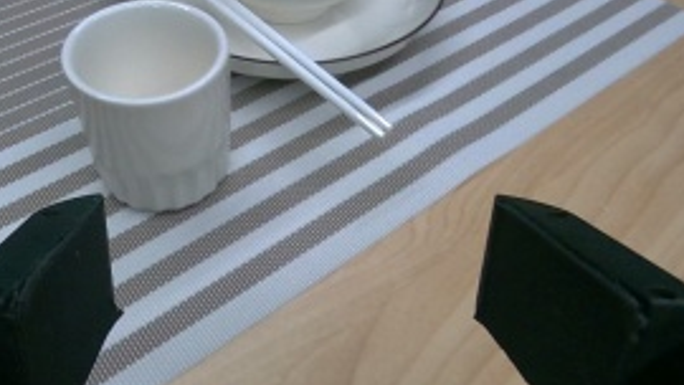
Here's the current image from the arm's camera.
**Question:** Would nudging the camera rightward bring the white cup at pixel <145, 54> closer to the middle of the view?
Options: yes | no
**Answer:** no

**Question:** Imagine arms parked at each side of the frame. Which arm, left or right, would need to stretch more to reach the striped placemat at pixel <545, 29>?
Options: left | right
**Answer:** left

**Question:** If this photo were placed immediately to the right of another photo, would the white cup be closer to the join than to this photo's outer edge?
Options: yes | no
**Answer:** yes

